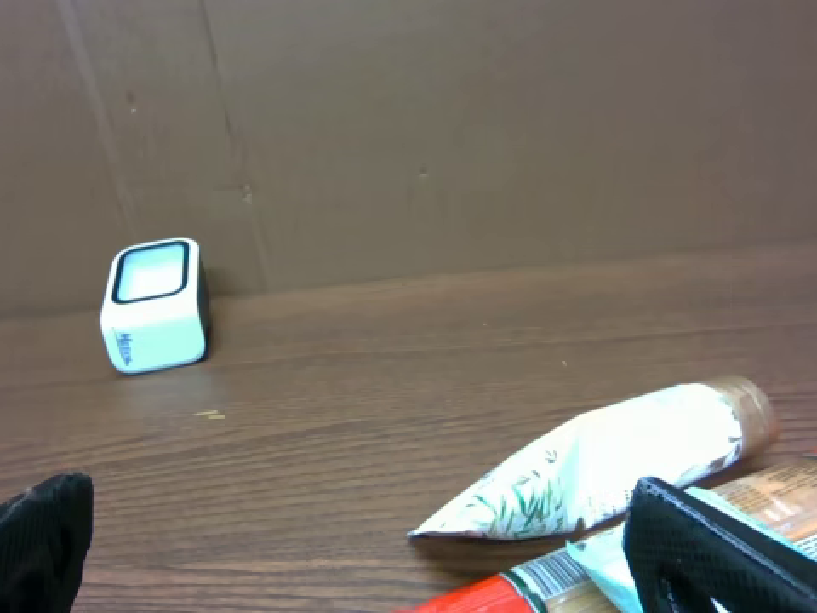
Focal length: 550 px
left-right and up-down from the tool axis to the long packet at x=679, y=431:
0.17 m right, 0.11 m down
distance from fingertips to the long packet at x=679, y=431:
0.27 m
